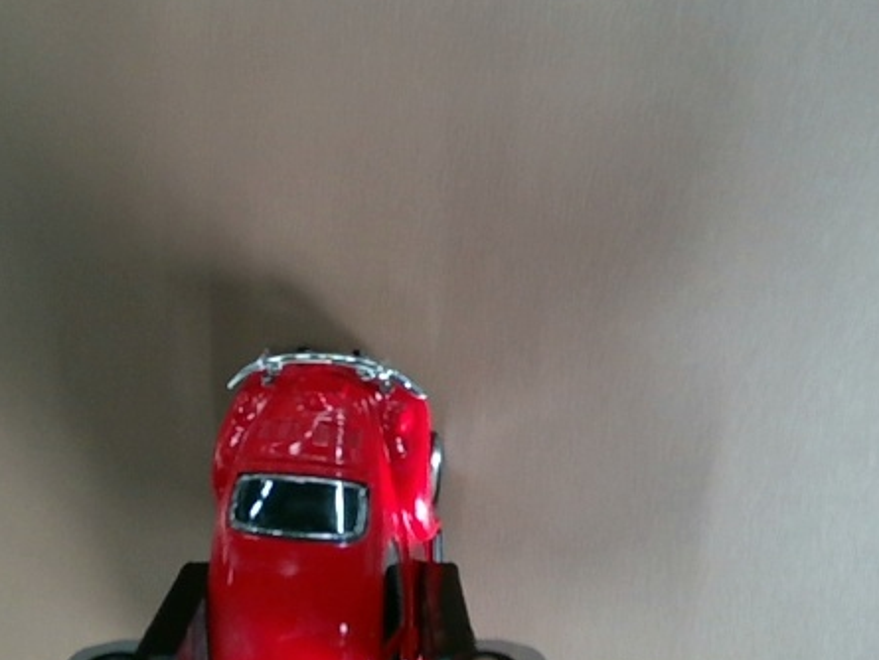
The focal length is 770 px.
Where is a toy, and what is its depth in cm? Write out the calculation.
Position in the image: (326, 453)
Opposite edges: (210, 563), (413, 570)
Size in the image = sqrt((413 - 210)^2 + (570 - 563)^2) = 203 px
Physical size: about 3.7 cm
Depth = focal length * physical size / size in the image = 770 * 3.7 / 203 = 14.0 cm
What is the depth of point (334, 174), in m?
0.15
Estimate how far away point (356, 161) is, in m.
0.15
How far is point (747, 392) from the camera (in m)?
0.14
